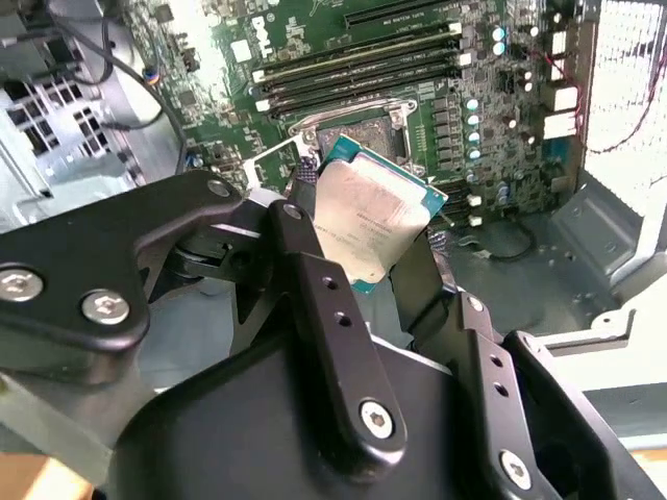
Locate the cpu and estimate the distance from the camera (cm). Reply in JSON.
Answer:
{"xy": [367, 218], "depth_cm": 14.2}

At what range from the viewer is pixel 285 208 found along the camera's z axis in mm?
112

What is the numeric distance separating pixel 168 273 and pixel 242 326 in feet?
0.07

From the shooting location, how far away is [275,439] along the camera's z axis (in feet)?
0.20

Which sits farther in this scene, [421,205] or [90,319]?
[421,205]

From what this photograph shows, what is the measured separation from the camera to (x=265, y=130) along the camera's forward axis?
0.34 m

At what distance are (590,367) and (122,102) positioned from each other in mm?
397

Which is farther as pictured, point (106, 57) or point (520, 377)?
point (106, 57)

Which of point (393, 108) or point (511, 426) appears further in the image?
point (393, 108)

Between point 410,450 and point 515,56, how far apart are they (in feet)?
1.02

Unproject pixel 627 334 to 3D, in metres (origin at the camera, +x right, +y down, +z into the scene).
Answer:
(0.177, 0.052, 0.244)

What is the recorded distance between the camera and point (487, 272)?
32.4 cm

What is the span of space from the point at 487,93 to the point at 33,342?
329 mm

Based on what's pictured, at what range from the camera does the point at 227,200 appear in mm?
103

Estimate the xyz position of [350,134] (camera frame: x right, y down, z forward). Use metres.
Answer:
(0.015, -0.090, 0.331)

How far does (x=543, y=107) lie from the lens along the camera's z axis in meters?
0.30

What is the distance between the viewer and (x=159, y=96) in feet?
1.04

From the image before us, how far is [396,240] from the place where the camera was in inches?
5.75
